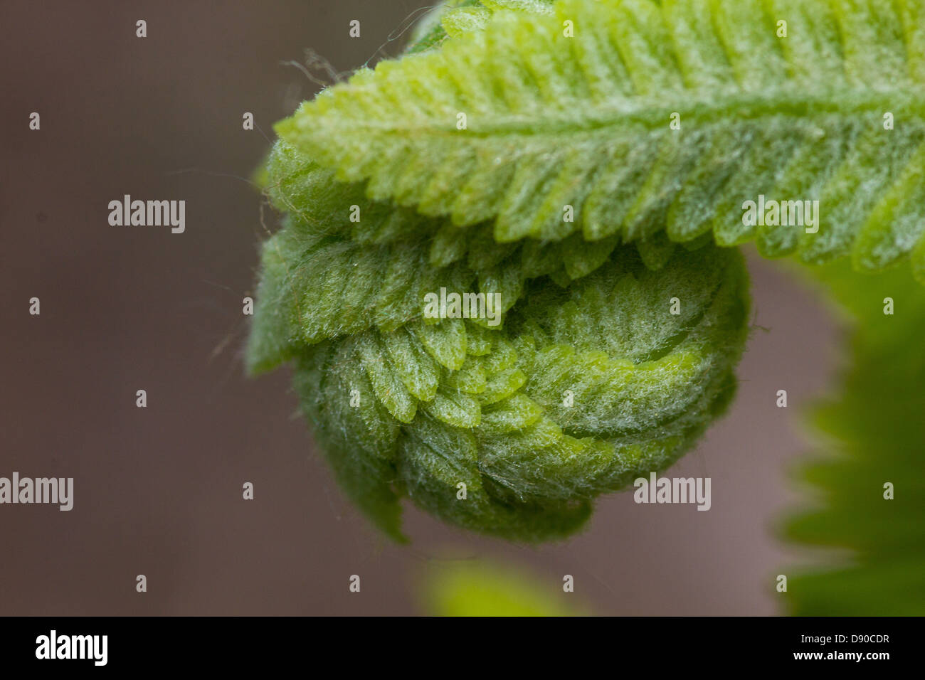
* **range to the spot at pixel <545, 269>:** 7.3 centimeters.
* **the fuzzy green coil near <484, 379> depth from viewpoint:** 7.4 centimeters.
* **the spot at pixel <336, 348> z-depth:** 7.7 centimeters.
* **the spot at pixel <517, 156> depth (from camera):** 6.9 centimeters.
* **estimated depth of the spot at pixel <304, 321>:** 7.6 centimeters.
